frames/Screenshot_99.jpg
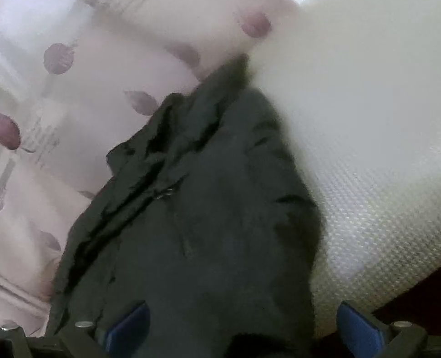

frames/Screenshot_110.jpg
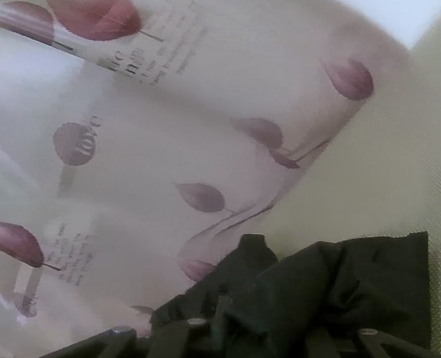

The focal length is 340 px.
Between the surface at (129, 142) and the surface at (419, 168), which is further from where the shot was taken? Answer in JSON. {"estimate": "surface at (129, 142)"}
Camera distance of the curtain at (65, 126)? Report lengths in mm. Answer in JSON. {"estimate_mm": 489}
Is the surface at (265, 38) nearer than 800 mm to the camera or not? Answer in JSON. {"estimate": true}
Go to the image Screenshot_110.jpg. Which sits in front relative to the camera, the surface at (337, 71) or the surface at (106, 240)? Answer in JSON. {"estimate": "surface at (337, 71)"}
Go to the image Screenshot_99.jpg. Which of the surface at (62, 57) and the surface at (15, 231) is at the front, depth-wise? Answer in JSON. {"estimate": "surface at (62, 57)"}
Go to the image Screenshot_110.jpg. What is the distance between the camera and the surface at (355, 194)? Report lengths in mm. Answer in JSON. {"estimate_mm": 355}
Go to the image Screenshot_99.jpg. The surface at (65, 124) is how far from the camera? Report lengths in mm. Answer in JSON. {"estimate_mm": 726}
